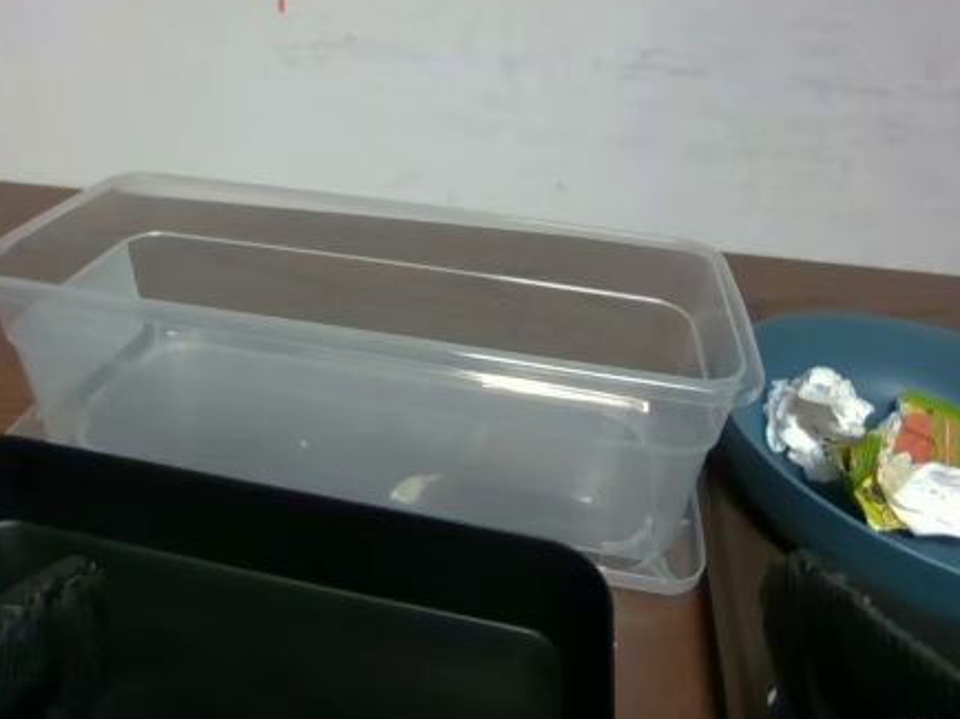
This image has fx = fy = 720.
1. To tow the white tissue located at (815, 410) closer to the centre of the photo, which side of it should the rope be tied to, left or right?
Left.
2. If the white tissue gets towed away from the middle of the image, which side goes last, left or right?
Left.
